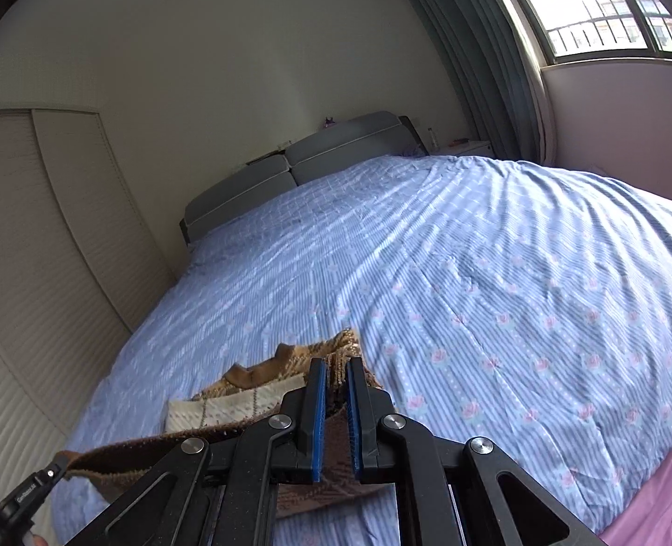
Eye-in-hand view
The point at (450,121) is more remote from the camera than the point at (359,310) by 1625 mm.
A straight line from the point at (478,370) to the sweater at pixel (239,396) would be 332 mm long.
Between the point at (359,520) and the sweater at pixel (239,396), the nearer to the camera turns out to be the point at (359,520).
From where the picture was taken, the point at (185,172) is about 2083 mm away.
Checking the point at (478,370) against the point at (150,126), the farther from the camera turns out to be the point at (150,126).
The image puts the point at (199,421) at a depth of 357 mm.
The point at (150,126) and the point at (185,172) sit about 604 mm from each other.
